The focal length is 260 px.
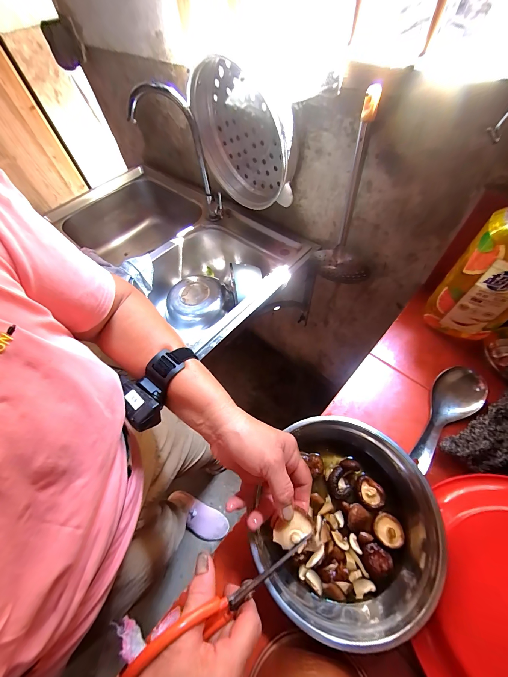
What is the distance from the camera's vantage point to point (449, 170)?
41.5cm

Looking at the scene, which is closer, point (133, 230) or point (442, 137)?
point (442, 137)

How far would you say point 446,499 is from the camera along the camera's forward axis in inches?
13.28

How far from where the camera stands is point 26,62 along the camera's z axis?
1.160 m

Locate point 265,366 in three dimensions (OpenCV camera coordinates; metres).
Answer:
(0.062, 0.150, 1.411)

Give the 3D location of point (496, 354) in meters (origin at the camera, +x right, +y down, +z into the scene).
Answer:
(0.394, 0.025, 0.423)

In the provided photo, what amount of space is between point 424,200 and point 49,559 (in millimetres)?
663

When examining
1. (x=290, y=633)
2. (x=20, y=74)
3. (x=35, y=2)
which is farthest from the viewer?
(x=20, y=74)

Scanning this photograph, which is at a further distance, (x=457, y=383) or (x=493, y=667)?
(x=457, y=383)

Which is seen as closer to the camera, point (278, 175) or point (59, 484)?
point (59, 484)

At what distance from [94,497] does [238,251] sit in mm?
709

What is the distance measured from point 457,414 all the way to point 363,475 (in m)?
0.178

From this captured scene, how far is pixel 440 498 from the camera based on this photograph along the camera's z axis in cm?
34.1

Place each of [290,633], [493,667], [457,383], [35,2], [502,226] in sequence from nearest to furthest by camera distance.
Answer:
[493,667], [290,633], [502,226], [457,383], [35,2]

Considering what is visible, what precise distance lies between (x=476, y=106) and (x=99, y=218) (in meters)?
1.078

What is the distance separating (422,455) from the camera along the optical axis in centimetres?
36.2

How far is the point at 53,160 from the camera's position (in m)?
1.440

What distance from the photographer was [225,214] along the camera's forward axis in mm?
810

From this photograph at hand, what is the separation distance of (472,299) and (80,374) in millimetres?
527

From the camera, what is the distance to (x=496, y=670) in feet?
0.810

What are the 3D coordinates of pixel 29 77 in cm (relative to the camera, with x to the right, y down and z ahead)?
(-103.6, -120.1, 119.5)

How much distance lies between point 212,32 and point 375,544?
1.064 metres

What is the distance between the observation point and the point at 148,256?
2.383 feet
